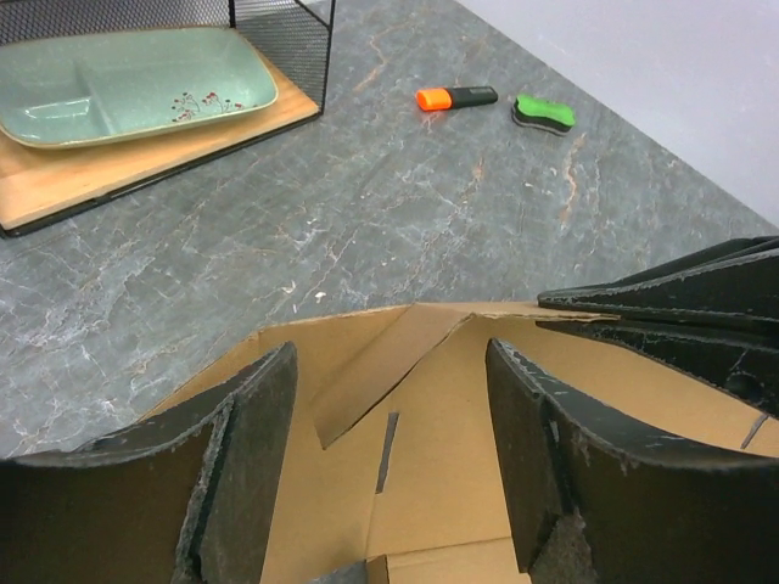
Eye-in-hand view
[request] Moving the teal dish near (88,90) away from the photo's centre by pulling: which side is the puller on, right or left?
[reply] Left
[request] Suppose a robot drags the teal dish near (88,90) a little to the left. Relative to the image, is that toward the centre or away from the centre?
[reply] Away from the centre
